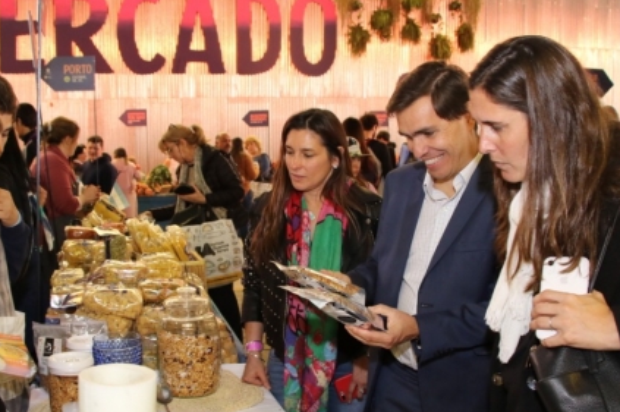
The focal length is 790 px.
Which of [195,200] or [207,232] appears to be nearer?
[207,232]

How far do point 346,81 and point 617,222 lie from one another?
11.7 meters

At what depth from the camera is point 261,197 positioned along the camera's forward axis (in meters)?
2.92

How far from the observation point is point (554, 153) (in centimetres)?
141

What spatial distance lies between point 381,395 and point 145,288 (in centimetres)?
79

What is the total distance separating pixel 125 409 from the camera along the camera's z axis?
3.30 feet

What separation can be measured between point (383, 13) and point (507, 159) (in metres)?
11.7

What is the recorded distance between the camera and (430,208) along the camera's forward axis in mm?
2273

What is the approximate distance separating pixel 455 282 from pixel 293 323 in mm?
656

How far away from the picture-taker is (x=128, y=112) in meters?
11.9

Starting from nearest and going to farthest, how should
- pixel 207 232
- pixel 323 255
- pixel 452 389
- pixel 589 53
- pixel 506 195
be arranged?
pixel 506 195, pixel 452 389, pixel 323 255, pixel 207 232, pixel 589 53

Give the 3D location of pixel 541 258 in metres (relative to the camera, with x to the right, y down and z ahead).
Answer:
(0.42, 0.10, 1.46)

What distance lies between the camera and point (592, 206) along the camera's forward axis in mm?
1399

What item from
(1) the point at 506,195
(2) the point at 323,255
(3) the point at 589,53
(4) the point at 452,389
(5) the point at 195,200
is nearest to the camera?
(1) the point at 506,195

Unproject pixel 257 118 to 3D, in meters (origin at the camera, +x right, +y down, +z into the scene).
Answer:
(-0.83, -1.37, 12.32)

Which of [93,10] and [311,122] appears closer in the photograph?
[311,122]

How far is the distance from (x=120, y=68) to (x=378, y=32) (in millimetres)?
4117

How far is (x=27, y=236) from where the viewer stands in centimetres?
281

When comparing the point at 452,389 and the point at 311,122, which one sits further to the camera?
the point at 311,122

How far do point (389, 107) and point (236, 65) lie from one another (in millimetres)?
10420

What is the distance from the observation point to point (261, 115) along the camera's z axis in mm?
12329

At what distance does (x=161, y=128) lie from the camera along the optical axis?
1219 cm

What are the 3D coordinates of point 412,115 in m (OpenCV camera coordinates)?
(0.28, -0.25, 2.20)
